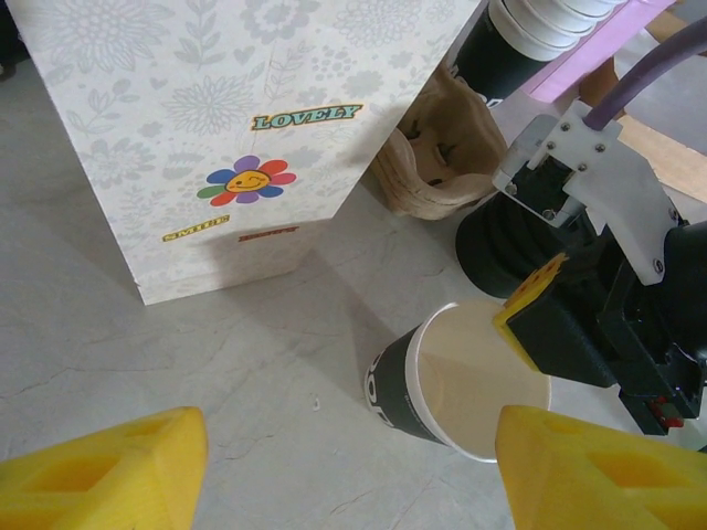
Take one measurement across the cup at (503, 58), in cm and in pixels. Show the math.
Physical size ≈ 6.9 cm
Edge pixels: (468, 36), (530, 76)
Size in pixels = sqrt((530 - 468)^2 + (76 - 36)^2) = 74 px
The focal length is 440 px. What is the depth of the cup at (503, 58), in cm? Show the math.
Depth = focal length * physical size / size in pixels = 440 * 6.9 / 74 = 41.0 cm
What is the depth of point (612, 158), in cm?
17.0
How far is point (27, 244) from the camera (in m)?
0.285
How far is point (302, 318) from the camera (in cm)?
33.1
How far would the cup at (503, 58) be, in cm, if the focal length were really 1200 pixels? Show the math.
Depth = focal length * physical size / size in pixels = 1200 * 6.9 / 74 = 111.9 cm
